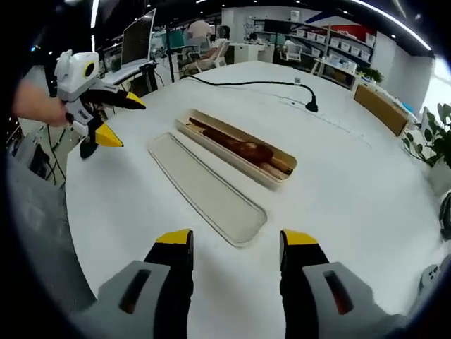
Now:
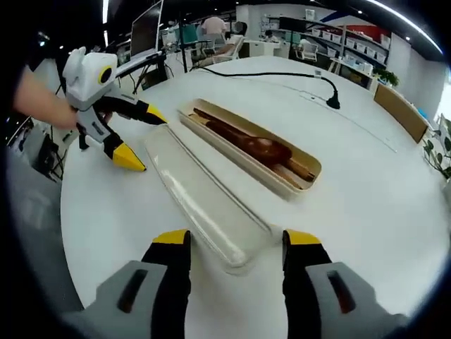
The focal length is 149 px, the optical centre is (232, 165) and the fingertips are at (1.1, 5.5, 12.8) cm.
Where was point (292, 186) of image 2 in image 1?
[274, 178]
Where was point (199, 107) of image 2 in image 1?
[194, 117]
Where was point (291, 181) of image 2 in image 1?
[273, 174]
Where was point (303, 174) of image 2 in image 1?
[283, 168]
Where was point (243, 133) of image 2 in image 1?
[233, 138]
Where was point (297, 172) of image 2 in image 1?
[278, 167]
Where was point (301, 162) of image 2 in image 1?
[281, 159]
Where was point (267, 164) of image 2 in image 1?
[254, 163]
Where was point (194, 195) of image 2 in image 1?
[200, 188]
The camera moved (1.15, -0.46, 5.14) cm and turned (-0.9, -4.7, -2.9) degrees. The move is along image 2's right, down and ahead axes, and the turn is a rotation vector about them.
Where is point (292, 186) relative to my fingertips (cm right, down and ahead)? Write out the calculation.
Match in image 1: (274, 178)
Lens distortion: small
With the camera's turn undone = (274, 178) rotated by (0.9, 4.7, 2.9) degrees = (287, 178)
Parallax in y = 178 - 186 = -8 px, too small to triangulate
Depth by eye ~ 14.6 cm
Right of the camera ~ 6.3 cm
Down from the camera ~ 2.3 cm
Offset = (right, down, depth) - fingertips = (6.3, 2.3, 14.6) - (1.1, 5.5, 12.8) = (5.2, -3.2, 1.8) cm
Would closing now pinch that exact spot? no
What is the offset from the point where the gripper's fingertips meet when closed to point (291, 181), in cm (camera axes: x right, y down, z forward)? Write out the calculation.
Match in image 1: (273, 174)
Lens distortion: small
With the camera's turn undone = (273, 174) rotated by (0.9, 4.7, 2.9) degrees = (286, 174)
Parallax in y = 174 - 181 = -7 px, too small to triangulate
Depth by eye ~ 15.1 cm
Right of the camera ~ 6.4 cm
Down from the camera ~ 1.8 cm
Offset = (right, down, depth) - fingertips = (6.4, 1.8, 15.1) - (1.1, 5.5, 12.8) = (5.3, -3.7, 2.3) cm
Would closing now pinch that exact spot? no
